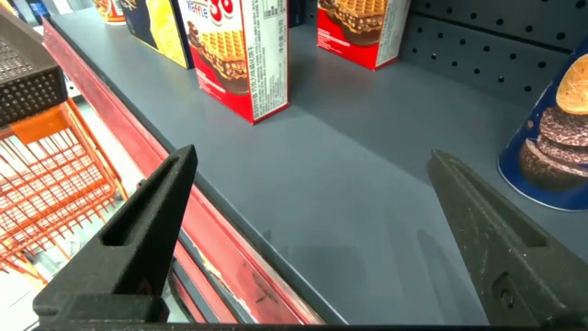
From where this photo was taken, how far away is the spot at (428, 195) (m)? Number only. 0.232
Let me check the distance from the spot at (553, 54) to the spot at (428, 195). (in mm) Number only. 214
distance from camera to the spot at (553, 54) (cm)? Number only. 29.7
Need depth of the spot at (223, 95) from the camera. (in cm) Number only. 32.1
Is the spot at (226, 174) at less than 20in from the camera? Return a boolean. true
